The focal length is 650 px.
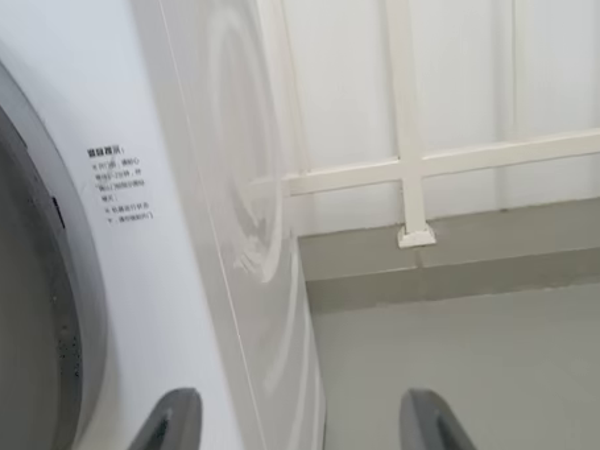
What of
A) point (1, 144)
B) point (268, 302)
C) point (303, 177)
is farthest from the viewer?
point (303, 177)

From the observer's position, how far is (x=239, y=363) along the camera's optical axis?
0.470 meters

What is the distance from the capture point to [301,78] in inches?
53.55

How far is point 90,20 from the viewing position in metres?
0.368

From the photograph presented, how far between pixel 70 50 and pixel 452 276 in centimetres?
100.0

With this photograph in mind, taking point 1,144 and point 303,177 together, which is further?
point 303,177

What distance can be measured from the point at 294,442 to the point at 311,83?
871 millimetres

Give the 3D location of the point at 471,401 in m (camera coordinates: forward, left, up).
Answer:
(0.930, -0.252, -0.259)

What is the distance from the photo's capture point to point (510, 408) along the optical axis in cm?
89.5

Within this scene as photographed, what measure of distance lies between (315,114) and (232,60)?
80.1 centimetres

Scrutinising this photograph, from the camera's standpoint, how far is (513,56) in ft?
4.214

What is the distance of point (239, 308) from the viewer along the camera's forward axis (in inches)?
19.34

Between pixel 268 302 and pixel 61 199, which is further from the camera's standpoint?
pixel 268 302

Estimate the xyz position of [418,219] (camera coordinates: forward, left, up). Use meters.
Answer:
(1.368, -0.241, 0.007)

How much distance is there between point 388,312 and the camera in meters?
1.267

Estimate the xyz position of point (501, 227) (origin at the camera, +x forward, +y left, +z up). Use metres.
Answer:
(1.374, -0.414, -0.009)

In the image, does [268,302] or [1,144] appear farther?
[268,302]

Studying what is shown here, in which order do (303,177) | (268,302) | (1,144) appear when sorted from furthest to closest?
(303,177), (268,302), (1,144)

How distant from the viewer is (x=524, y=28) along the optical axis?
1.271m

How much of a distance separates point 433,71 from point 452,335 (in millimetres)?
518

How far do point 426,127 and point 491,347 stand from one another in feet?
1.616

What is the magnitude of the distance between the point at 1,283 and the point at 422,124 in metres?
1.092

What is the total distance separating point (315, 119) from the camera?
1381mm
